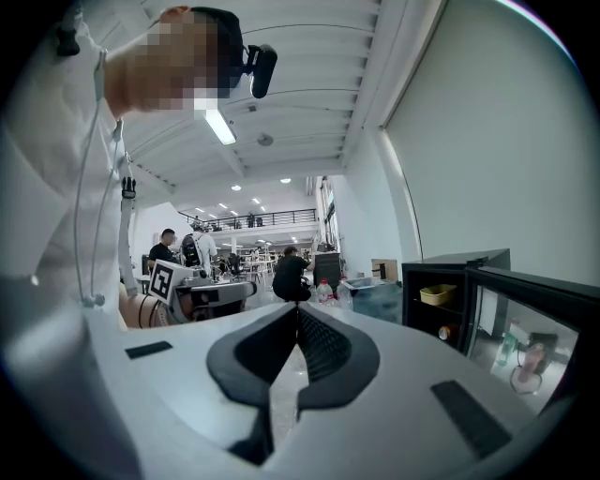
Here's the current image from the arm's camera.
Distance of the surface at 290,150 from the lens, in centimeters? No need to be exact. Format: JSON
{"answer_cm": 220}
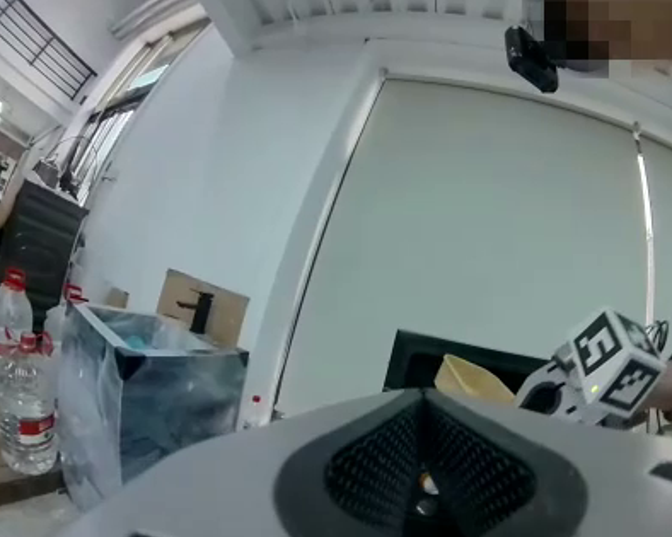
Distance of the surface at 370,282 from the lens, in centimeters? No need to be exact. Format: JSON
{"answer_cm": 120}
